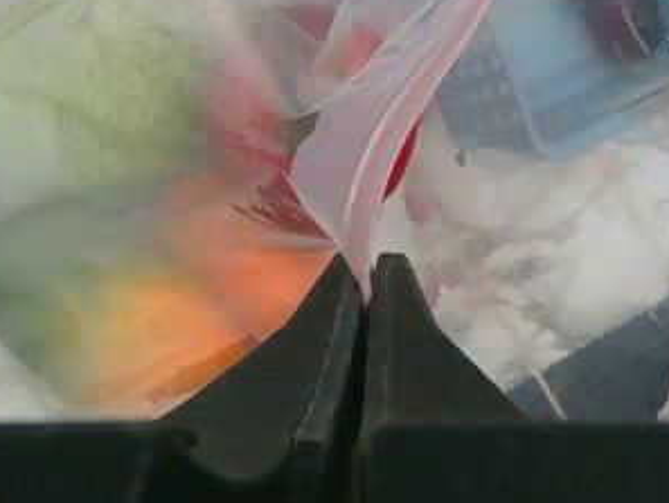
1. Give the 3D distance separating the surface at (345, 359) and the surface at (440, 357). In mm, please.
10
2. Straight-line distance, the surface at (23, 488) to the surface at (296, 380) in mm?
59
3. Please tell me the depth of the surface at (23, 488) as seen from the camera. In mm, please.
34
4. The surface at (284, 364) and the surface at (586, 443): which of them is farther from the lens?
surface at (284, 364)
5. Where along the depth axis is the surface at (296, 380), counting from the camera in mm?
92
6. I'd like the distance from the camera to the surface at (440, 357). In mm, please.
98
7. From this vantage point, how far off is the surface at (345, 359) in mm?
99
